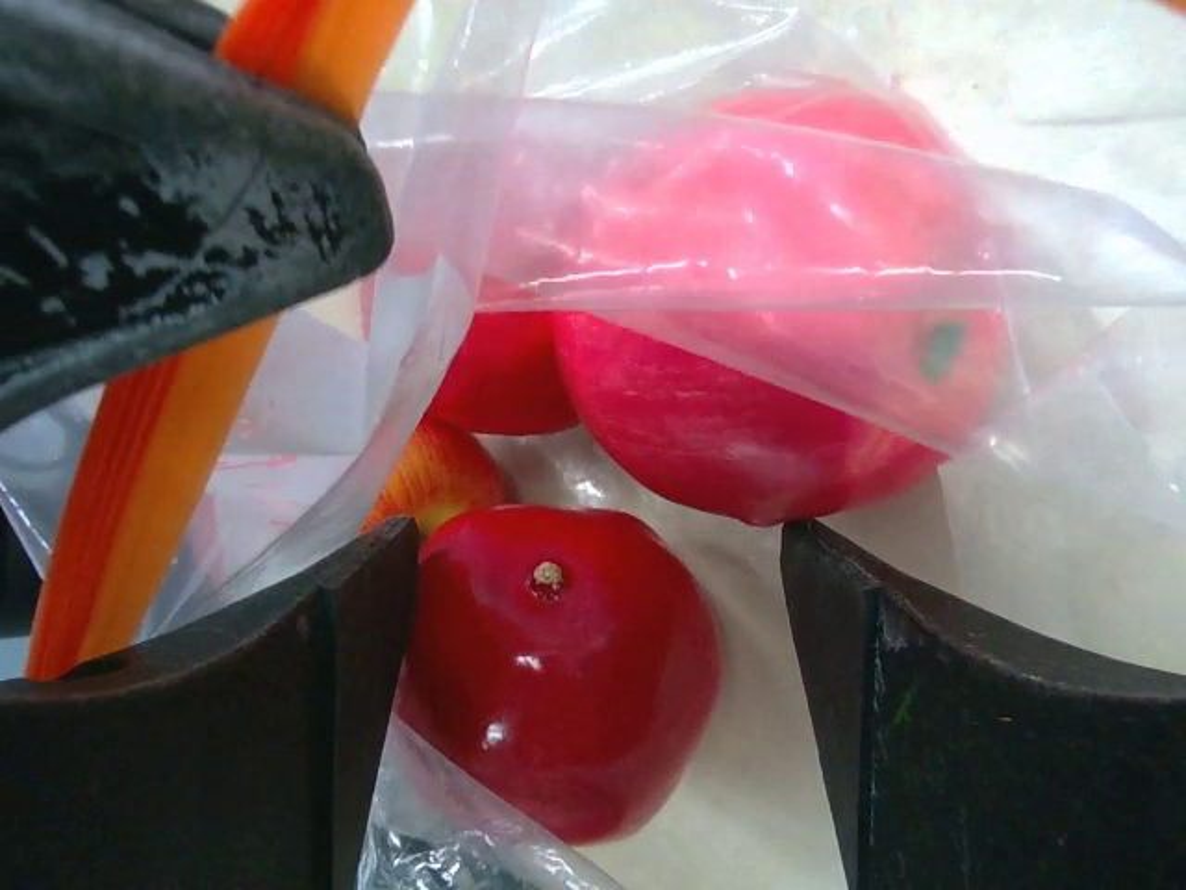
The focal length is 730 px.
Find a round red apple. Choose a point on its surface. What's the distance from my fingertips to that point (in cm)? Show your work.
Where the fingertips would meet: pixel (599, 532), depth ≈ 15.0 cm
Round red apple: pixel (562, 668), depth ≈ 12.9 cm
Ahead = object depth − fingertip depth = 12.9 − 15.0 = -2.1 cm
Right of the fingertips ≈ -0.6 cm
Down from the fingertips ≈ 2.2 cm
Straight-line distance = √(ahead² + right² + down²) = √((-2.1)² + (-0.6)² + 2.2²) = 3.1 cm
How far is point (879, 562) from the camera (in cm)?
11.6
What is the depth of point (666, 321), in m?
0.12
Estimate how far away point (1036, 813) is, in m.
0.06
